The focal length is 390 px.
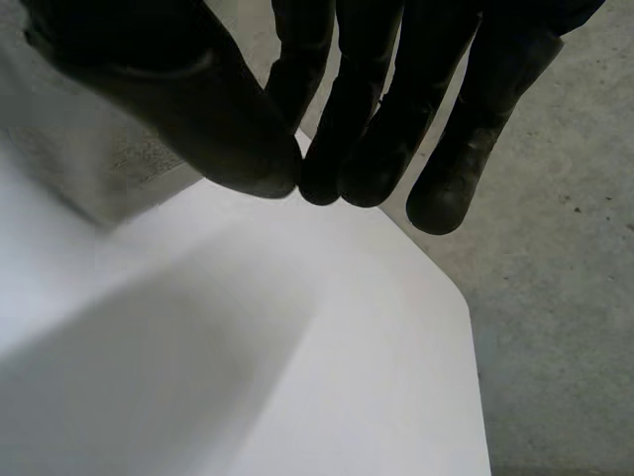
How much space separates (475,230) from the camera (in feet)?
2.03

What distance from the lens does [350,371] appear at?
0.30m

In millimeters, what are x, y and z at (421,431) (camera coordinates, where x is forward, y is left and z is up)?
(317, -88, -161)

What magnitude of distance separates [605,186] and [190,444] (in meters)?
0.62

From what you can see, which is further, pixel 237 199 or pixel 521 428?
pixel 521 428

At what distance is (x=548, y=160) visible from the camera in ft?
1.82

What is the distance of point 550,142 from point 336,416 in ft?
1.64

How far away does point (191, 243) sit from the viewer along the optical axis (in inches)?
10.58

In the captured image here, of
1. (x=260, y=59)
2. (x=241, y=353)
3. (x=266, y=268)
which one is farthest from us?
(x=260, y=59)

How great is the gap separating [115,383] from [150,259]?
0.262 feet

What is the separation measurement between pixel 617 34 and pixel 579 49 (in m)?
0.04

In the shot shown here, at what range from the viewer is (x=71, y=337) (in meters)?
0.18

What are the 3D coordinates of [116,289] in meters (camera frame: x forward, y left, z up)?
(0.207, 0.105, -0.029)

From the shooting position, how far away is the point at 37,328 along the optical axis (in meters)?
0.17

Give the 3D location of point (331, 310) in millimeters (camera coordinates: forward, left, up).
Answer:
(335, -15, -65)

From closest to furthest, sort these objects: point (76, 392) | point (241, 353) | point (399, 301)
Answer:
point (76, 392)
point (241, 353)
point (399, 301)

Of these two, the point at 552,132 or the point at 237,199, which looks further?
the point at 552,132

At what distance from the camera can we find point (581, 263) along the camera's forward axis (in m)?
0.59

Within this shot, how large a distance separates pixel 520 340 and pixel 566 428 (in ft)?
0.63

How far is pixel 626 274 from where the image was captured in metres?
0.57

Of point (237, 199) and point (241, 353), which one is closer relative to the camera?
point (241, 353)

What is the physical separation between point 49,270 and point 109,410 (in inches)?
2.93

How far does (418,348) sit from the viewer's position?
405 mm
